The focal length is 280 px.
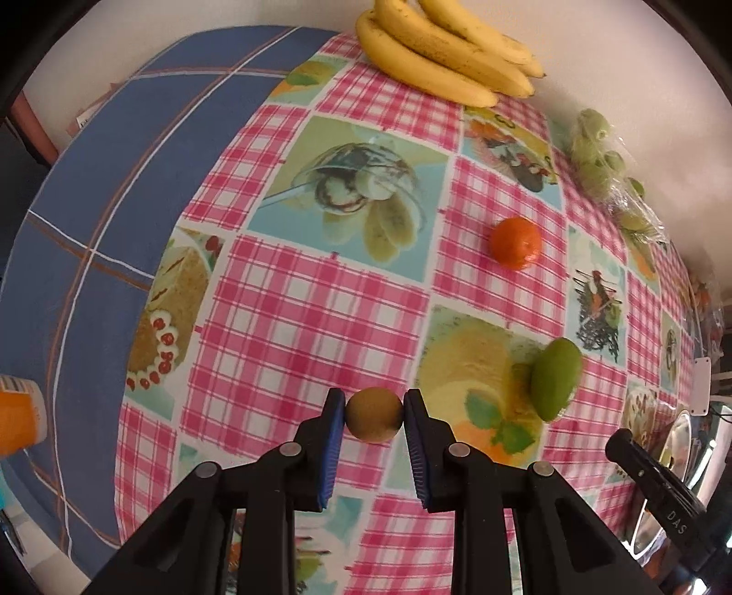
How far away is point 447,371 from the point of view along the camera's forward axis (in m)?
0.164

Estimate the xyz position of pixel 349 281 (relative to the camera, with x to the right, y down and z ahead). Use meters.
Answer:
(-0.013, -0.024, 0.161)

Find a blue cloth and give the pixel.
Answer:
(114, 183)

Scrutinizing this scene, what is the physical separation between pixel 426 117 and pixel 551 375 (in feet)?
0.754

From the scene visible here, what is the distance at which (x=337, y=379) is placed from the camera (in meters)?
0.151

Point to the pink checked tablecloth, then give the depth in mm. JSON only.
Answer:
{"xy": [293, 329], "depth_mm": 151}

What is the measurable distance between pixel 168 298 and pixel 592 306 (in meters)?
0.334

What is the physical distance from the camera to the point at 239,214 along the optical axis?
155 millimetres

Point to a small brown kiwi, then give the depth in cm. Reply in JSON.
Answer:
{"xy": [374, 413], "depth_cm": 11.1}

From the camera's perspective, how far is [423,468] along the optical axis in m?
0.076

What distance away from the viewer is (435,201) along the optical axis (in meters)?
0.183

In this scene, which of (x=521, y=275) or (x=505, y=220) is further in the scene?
(x=521, y=275)

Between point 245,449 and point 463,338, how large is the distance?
0.145 m

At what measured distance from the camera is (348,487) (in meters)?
0.141

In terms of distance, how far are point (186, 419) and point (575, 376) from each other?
241mm

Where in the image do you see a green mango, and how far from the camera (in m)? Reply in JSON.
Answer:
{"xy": [555, 379], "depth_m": 0.147}

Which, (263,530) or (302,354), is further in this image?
(302,354)

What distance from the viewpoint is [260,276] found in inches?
5.97

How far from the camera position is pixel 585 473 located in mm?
174

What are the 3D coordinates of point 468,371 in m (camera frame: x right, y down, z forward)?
(0.061, 0.031, 0.166)
